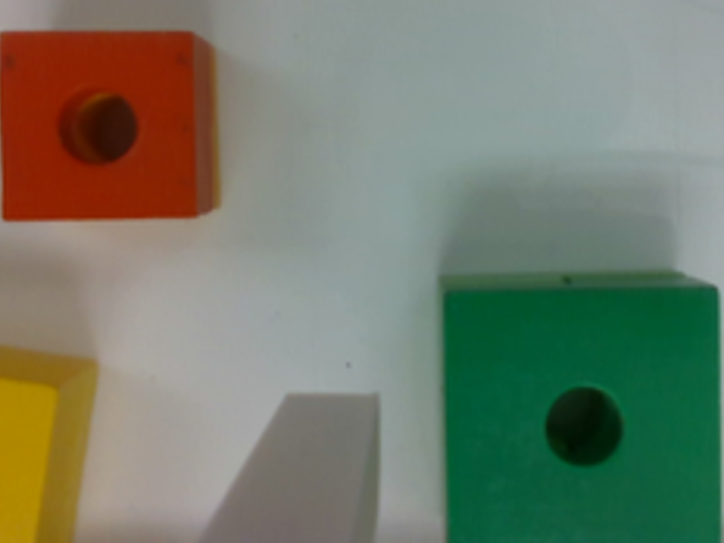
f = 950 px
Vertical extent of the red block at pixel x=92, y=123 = 30 millimeters
